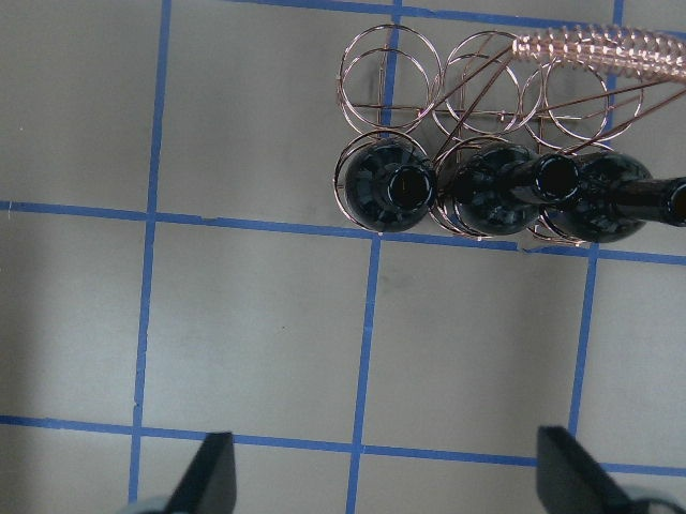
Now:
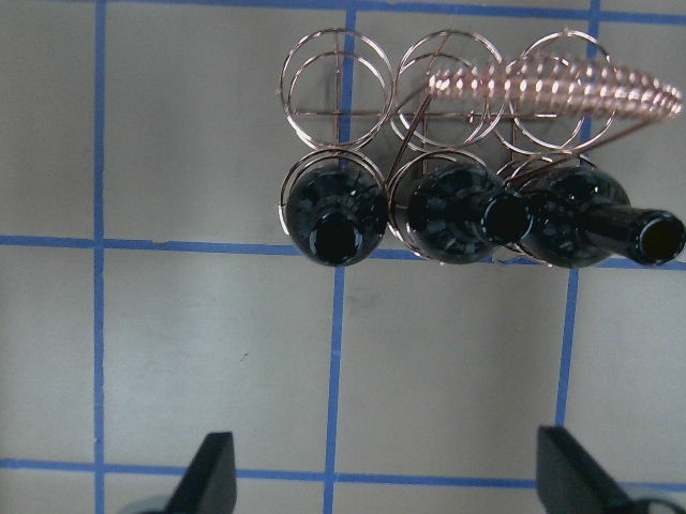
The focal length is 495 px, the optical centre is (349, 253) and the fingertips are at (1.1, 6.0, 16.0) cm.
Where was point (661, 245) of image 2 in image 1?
out of view
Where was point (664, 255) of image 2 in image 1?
out of view
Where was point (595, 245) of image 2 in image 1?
[626, 216]
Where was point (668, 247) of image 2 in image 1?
out of view
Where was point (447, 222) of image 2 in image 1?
[494, 192]
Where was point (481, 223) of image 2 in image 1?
[536, 182]
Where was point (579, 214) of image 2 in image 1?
[611, 190]
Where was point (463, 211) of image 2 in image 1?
[509, 181]
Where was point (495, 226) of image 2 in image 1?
[547, 184]
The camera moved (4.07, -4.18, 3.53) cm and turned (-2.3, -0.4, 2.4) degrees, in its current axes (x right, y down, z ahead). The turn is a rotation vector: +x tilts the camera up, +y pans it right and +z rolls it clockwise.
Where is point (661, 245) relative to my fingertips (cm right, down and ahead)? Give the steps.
Match in image 1: out of view, so can't triangulate
Estimated depth ≈ 24.7 cm
Right of the camera = (x - centre x) × depth / focal length = (661 - 349) × 24.7 / 495 = 15.6 cm
Down from the camera = (y - centre y) × depth / focal length = (245 - 253) × 24.7 / 495 = -0.4 cm
Offset = (right, down, depth) - fingertips = (15.6, -0.4, 24.7) - (1.1, 6.0, 16.0) = (14.5, -6.4, 8.7) cm
If I closed now, would that point be between the fingertips? no
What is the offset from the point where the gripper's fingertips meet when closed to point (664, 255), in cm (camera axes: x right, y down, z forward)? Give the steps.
Match in image 1: out of view, so can't triangulate
Estimated depth ≈ 24.7 cm
Right of the camera = (x - centre x) × depth / focal length = (664 - 349) × 24.7 / 495 = 15.7 cm
Down from the camera = (y - centre y) × depth / focal length = (255 - 253) × 24.7 / 495 = 0.1 cm
Offset = (right, down, depth) - fingertips = (15.7, 0.1, 24.7) - (1.1, 6.0, 16.0) = (14.6, -5.9, 8.7) cm
If I closed now, would that point be between the fingertips? no
